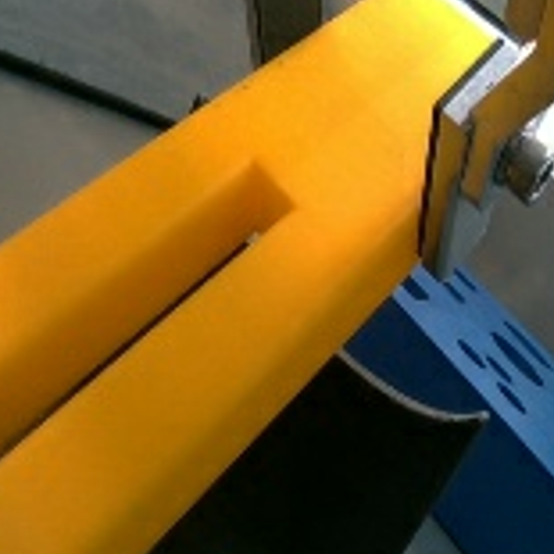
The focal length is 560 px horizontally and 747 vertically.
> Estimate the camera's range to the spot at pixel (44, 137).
Roughly 29.4cm.
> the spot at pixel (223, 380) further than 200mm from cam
no
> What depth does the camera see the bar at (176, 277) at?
It's roughly 12.3cm from the lens.
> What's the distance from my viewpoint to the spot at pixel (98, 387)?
I'd estimate 10.5cm.
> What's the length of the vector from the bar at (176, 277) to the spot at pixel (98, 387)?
2.6cm or so.
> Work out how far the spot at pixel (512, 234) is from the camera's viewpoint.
54.1cm, roughly.
